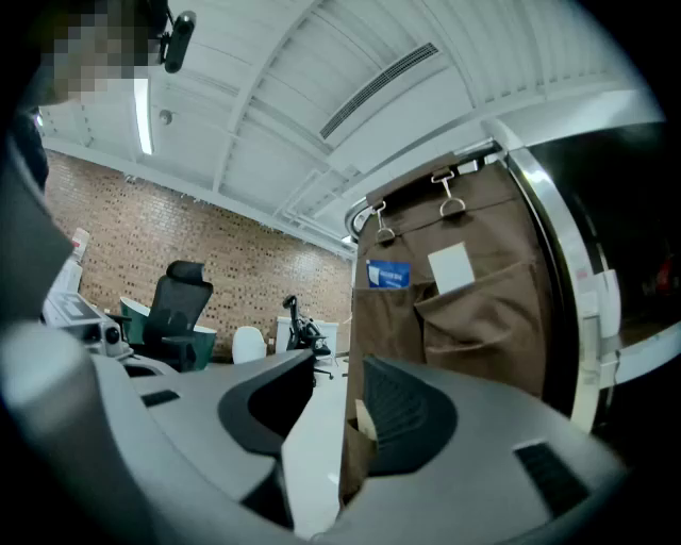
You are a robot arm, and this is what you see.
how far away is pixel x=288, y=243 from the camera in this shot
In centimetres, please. Roughly 316.0 cm from the viewpoint.
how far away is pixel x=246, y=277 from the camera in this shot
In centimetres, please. Roughly 251.9 cm from the viewpoint.
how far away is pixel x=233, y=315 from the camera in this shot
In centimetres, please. Roughly 227.3 cm from the viewpoint.
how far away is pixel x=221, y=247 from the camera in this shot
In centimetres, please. Roughly 230.0 cm from the viewpoint.
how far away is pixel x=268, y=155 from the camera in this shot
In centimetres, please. Roughly 187.0 cm from the viewpoint.
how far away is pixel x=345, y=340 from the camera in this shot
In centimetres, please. Roughly 356.4 cm from the viewpoint.
